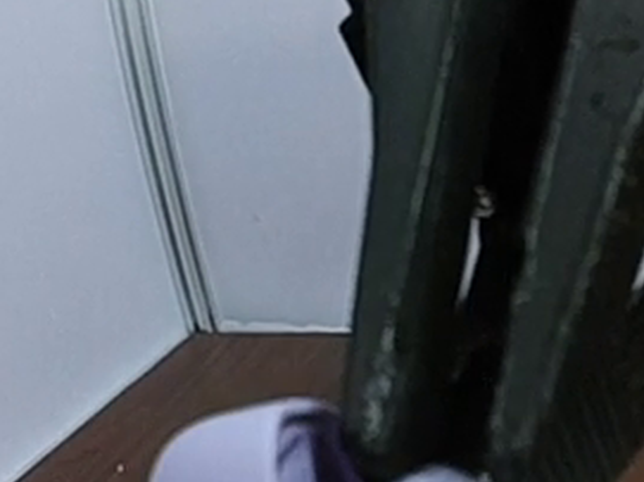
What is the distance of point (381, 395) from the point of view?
0.07 m

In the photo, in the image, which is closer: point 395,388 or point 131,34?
point 395,388

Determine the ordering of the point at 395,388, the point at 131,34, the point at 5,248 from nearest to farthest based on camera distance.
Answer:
the point at 395,388 < the point at 5,248 < the point at 131,34

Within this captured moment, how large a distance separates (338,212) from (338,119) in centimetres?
10.0

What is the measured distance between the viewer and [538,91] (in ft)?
0.37

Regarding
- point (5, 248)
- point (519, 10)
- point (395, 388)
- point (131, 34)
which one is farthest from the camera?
point (131, 34)

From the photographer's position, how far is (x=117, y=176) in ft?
2.84

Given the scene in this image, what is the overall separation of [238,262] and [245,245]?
0.03 meters

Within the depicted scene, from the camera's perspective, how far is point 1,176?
0.72 metres

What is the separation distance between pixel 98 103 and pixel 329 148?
0.26m

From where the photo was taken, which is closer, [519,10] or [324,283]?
[519,10]

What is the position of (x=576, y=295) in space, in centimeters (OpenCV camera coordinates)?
(2.1, 0.5, 6.5)

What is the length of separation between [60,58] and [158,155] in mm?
172

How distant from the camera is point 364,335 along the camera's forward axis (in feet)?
0.25

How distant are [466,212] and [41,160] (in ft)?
2.45

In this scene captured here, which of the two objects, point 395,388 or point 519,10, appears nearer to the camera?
point 395,388

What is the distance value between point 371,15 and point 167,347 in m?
0.86

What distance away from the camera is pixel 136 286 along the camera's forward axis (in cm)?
88.3

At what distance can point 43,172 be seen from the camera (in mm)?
768

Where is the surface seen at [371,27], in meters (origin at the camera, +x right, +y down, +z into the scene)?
(0.006, -0.026, 0.096)

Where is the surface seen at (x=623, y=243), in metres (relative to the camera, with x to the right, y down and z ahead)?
(0.027, 0.000, 0.067)

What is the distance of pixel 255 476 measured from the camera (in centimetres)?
6.9

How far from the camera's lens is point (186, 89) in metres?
0.89
